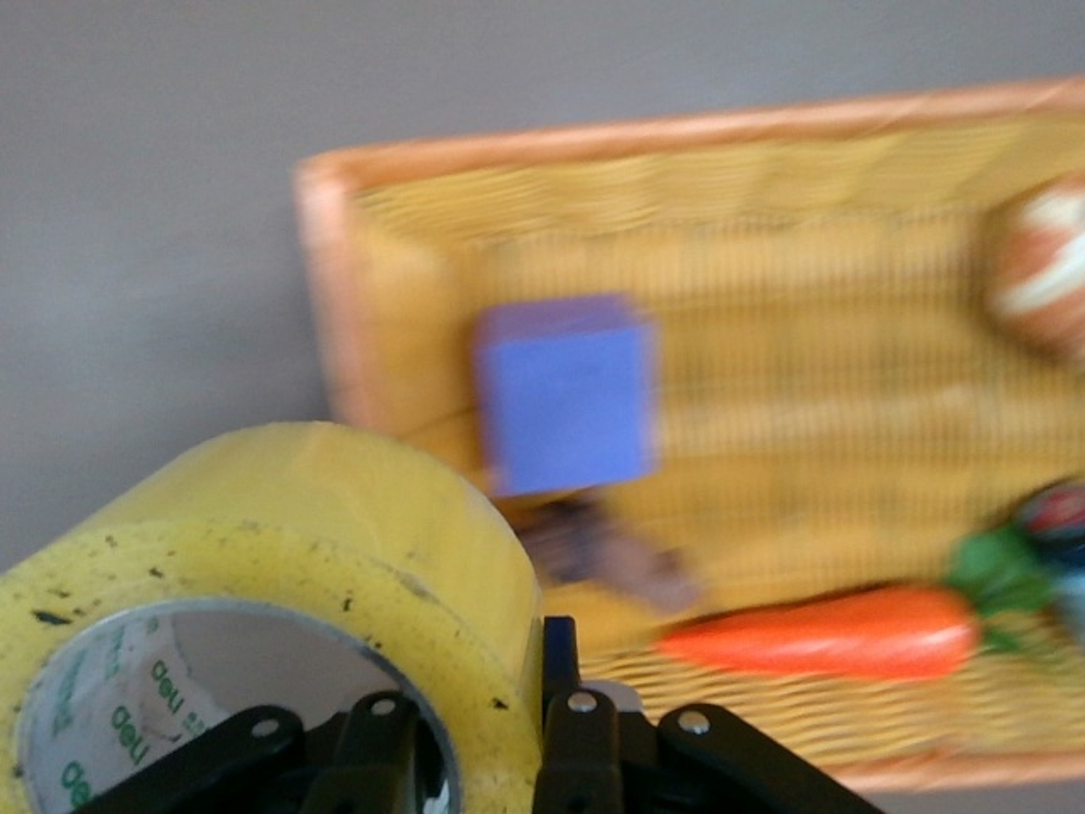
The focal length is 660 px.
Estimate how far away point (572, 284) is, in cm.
29.2
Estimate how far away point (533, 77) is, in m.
0.281
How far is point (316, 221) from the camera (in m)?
0.222
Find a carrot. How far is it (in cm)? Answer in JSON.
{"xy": [899, 631], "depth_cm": 30.7}
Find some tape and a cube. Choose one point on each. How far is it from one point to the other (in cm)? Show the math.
Tape: pixel (329, 526), depth ≈ 10.6 cm
Cube: pixel (563, 365), depth ≈ 24.0 cm
Difference in the image plane ≈ 5.4 cm
Depth difference = 24.0 - 10.6 = 13.4 cm
Total distance = sqrt(difference in the image plane^2 + depth difference^2) = sqrt(5.4^2 + 13.4^2) = 14.4 cm
